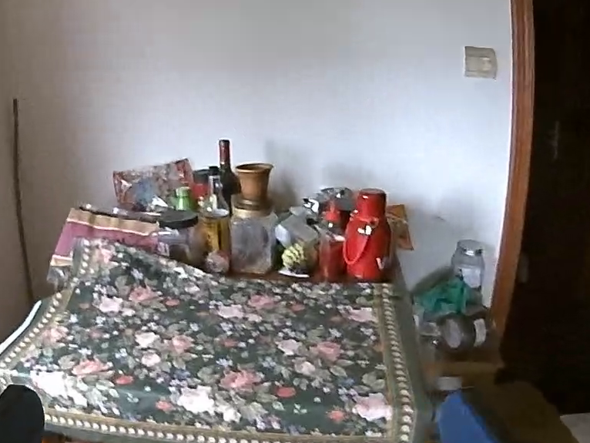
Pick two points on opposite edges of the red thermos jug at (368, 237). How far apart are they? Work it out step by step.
True size ≈ 19.3 cm
Opposite edges: (364, 281), (373, 189)
Apparent size = sqrt((373 - 364)^2 + (281 - 189)^2) = 92 px
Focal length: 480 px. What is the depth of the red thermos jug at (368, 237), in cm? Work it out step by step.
Depth = focal length * true size / apparent size = 480 * 19.3 / 92 = 100.7 cm
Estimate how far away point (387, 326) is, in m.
0.832
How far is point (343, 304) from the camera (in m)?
0.929
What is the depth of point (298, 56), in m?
1.175
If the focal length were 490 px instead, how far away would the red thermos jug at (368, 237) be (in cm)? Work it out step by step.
Depth = focal length * true size / apparent size = 490 * 19.3 / 92 = 102.8 cm
